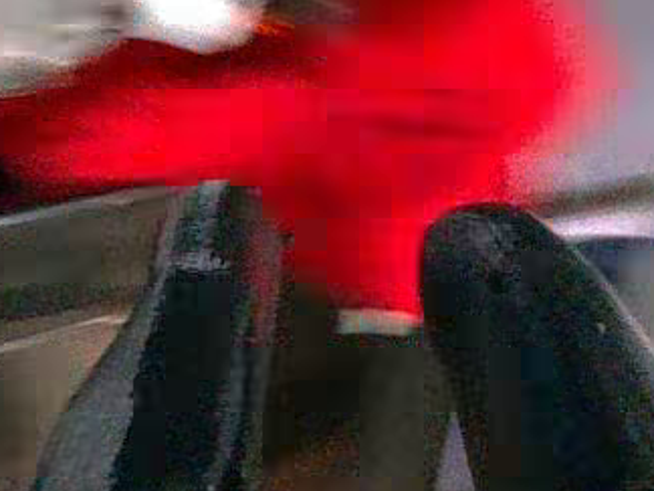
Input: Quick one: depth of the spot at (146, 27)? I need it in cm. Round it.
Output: Roughly 20 centimeters.
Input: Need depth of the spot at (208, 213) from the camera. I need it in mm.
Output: Roughly 92 millimeters from the viewpoint.
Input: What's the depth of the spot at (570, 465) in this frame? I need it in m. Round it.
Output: The spot at (570, 465) sits about 0.06 meters away.
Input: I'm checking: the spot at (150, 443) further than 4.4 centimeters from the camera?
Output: yes
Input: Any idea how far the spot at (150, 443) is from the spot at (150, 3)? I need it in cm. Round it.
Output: roughly 15 centimeters
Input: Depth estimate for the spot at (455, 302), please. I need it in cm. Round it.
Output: I'd say 9 centimeters.
